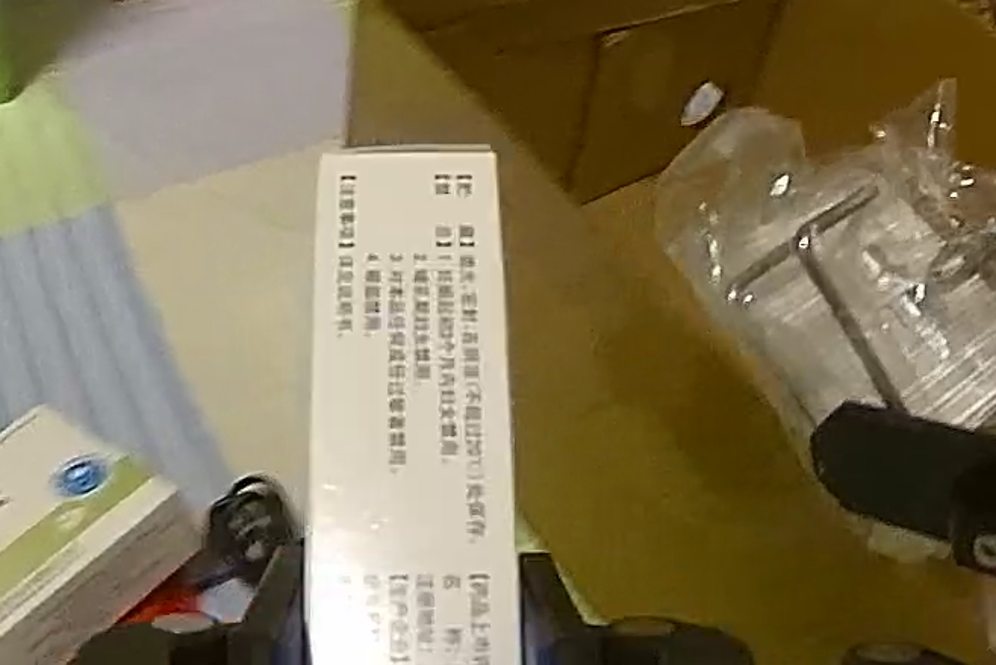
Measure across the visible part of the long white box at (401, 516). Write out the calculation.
Actual span: about 2.0 cm
Endpoints: (309, 516), (515, 516)
Apparent span = 515 - 309 = 206 px
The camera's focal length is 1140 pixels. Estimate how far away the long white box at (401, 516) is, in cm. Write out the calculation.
Depth = focal length * actual span / apparent span = 1140 * 2.0 / 206 = 11.1 cm
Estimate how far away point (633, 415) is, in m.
0.275
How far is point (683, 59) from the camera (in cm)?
43.5
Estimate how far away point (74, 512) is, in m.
0.301
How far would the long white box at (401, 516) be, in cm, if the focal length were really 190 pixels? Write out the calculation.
Depth = focal length * actual span / apparent span = 190 * 2.0 / 206 = 1.8 cm
